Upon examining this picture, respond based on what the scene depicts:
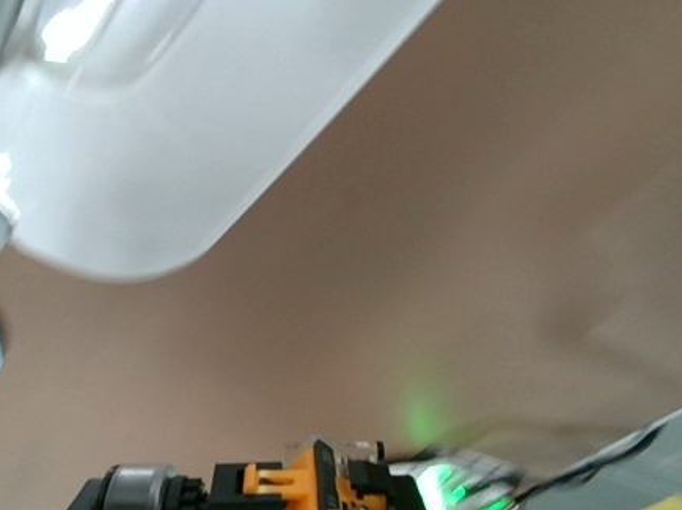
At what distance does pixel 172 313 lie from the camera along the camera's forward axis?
56.4cm

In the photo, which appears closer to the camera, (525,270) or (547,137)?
(547,137)

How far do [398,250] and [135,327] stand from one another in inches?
10.39

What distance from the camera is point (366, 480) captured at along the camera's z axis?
0.14m

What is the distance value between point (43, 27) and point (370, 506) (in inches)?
8.22

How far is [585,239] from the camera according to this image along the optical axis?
0.53m

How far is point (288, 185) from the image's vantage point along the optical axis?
469 mm

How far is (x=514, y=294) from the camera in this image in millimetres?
572

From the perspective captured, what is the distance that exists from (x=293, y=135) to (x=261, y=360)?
39.2 centimetres

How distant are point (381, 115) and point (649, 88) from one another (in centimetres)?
18.2

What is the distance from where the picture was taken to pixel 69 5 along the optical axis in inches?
8.72

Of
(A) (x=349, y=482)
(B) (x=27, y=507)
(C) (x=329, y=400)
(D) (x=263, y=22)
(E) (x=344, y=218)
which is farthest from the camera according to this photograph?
(B) (x=27, y=507)

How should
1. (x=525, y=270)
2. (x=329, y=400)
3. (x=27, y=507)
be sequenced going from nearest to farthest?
1. (x=525, y=270)
2. (x=329, y=400)
3. (x=27, y=507)

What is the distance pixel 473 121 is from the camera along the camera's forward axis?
441mm

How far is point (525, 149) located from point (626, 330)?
26.4 cm

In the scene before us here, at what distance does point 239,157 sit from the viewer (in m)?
0.28

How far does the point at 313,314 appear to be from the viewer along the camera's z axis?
0.58 m

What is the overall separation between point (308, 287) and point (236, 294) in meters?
0.07

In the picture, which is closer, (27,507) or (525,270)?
(525,270)

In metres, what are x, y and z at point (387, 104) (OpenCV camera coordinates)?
(0.031, -0.104, 0.427)

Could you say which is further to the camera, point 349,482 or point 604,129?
point 604,129

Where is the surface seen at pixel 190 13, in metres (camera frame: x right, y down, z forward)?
(-0.057, -0.091, 0.228)

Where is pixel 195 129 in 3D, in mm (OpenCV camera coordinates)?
(-64, -55, 263)
